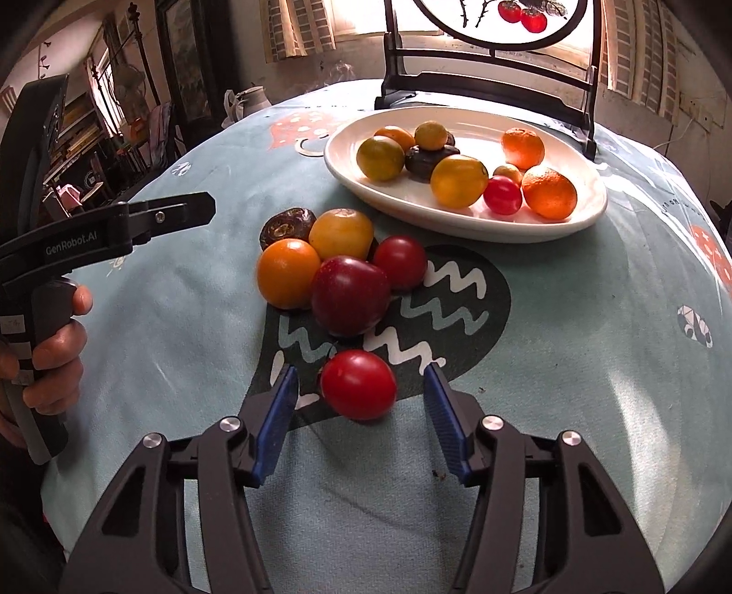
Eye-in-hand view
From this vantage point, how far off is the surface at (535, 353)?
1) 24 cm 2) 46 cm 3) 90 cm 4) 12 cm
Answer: 4)
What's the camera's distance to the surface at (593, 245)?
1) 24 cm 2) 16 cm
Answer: 2)
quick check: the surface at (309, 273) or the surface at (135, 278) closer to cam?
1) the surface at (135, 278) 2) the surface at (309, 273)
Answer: 2)
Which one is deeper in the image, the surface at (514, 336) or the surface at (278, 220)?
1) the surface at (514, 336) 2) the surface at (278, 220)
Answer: 2)
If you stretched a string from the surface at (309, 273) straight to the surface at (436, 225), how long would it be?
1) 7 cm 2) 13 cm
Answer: 1)
